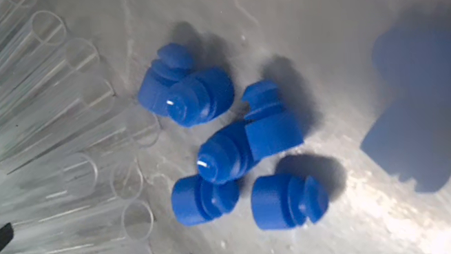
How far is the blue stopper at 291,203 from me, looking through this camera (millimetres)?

133 millimetres

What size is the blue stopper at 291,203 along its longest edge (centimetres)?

2.3 centimetres

